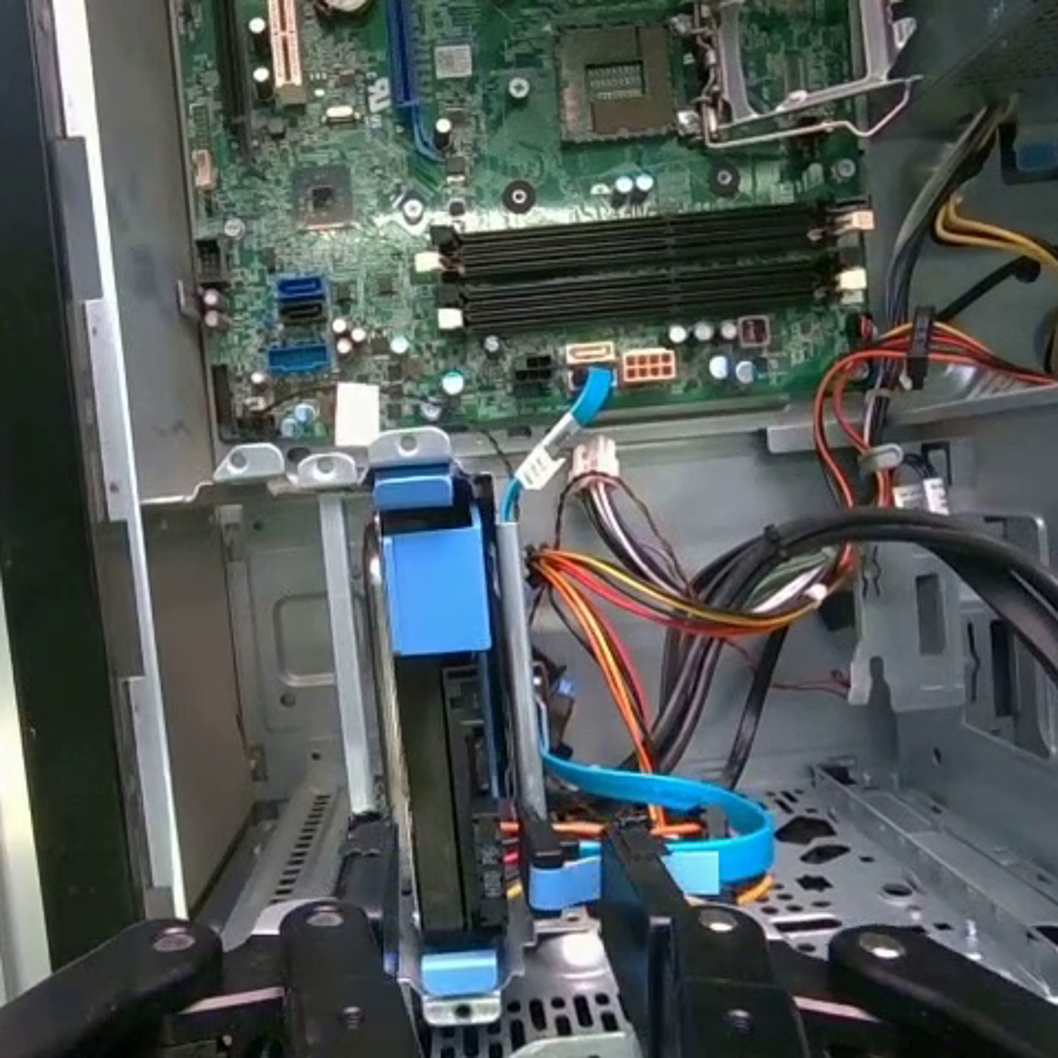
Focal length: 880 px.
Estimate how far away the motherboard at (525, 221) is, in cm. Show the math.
True size ≈ 24.5 cm
Endpoints: (195, 221), (869, 221)
Apparent size = 869 − 195 = 674 px
Depth = focal length × true size ÷ apparent size = 880 × 24.5 ÷ 674 = 32.0 cm
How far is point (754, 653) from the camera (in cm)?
34.7
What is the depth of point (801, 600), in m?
0.288
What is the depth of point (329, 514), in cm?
19.1
